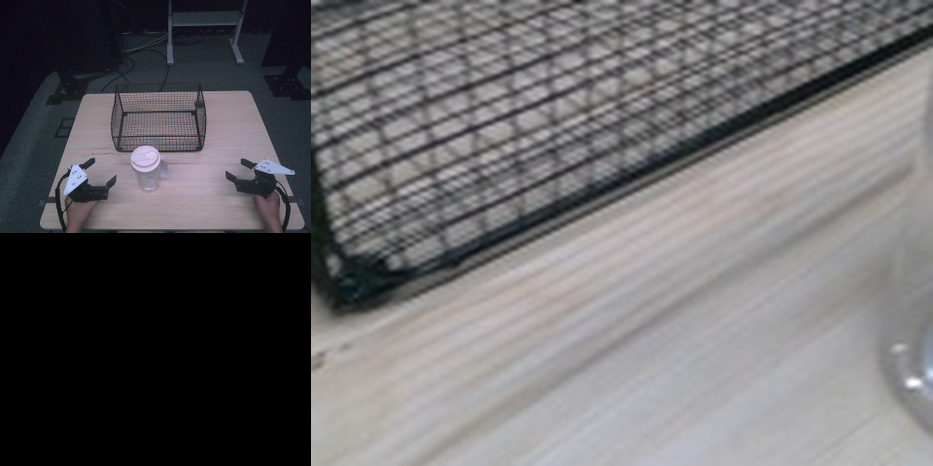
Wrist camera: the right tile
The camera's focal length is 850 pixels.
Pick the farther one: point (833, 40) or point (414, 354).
point (833, 40)

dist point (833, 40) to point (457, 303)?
approx. 22 cm

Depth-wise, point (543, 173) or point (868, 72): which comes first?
point (543, 173)

